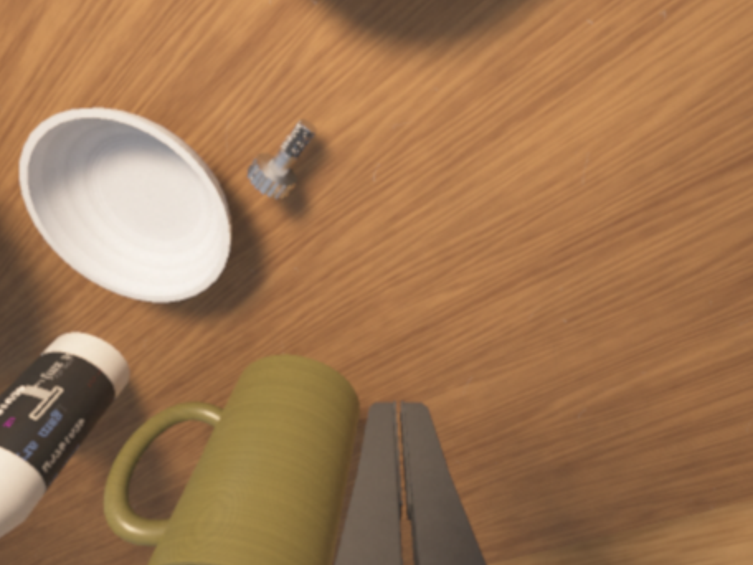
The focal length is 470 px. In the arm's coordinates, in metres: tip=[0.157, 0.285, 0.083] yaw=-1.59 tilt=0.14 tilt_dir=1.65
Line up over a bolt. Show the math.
Bolt: at (276, 169)
Where the gripper would land: (420, 186)
Error right in the picture ≈ -0.057 m
Error up in the picture ≈ 0.010 m
Picture right, in the arm's axes = (cos(yaw), sin(yaw)) = (cos(-1.59), sin(-1.59)) = (-0.019, -1.000)
Picture up, in the arm's axes = (-sin(yaw), cos(yaw)) = (1.000, -0.019)
Move = error right × picture right + error up × picture up = -0.057 × (-0.019, -1.000) + 0.010 × (1.000, -0.019) = (0.011, 0.057) m
Goal = tip + move = (0.157, 0.285) + (0.011, 0.057) = (0.168, 0.342) m
Distance to move = √(0.011² + 0.057²) = 0.058 m
Lined up already (within 0.02 m)? 0.058 ≥ 0.02, so no
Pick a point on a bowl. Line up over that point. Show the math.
Bowl: at (126, 204)
Where the gripper would land: (420, 186)
Error right in the picture ≈ -0.135 m
Error up in the picture ≈ -0.017 m
Picture right, in the arm's axes = (cos(yaw), sin(yaw)) = (cos(-1.59), sin(-1.59)) = (-0.019, -1.000)
Picture up, in the arm's axes = (-sin(yaw), cos(yaw)) = (1.000, -0.019)
Move = error right × picture right + error up × picture up = -0.135 × (-0.019, -1.000) + (-0.017) × (1.000, -0.019) = (-0.014, 0.135) m
Goal = tip + move = (0.157, 0.285) + (-0.014, 0.135) = (0.143, 0.420) m
Distance to move = √((-0.014)² + 0.135²) = 0.136 m
Lined up already (within 0.02 m)? 0.136 ≥ 0.02, so no
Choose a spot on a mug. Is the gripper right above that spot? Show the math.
Mug: at (248, 506)
Where the gripper would land: (420, 186)
Error right in the picture ≈ -0.059 m
Error up in the picture ≈ -0.106 m
Picture right, in the arm's axes = (cos(yaw), sin(yaw)) = (cos(-1.59), sin(-1.59)) = (-0.019, -1.000)
Picture up, in the arm's axes = (-sin(yaw), cos(yaw)) = (1.000, -0.019)
Move = error right × picture right + error up × picture up = -0.059 × (-0.019, -1.000) + (-0.106) × (1.000, -0.019) = (-0.105, 0.061) m
Goal = tip + move = (0.157, 0.285) + (-0.105, 0.061) = (0.052, 0.346) m
Distance to move = √((-0.105)² + 0.061²) = 0.121 m
Lined up (within 0.02 m)? 0.121 ≥ 0.02, so no
